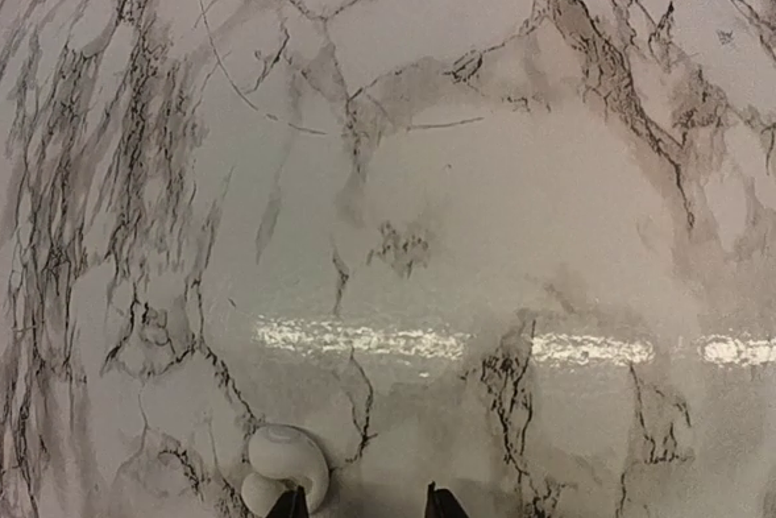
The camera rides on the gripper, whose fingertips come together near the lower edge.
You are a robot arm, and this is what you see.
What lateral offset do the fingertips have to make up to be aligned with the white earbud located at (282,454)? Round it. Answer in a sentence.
Relative to the jaws, the side-to-side position of the white earbud located at (282,454) is 2 centimeters left.
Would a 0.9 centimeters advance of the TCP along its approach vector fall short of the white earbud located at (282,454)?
yes
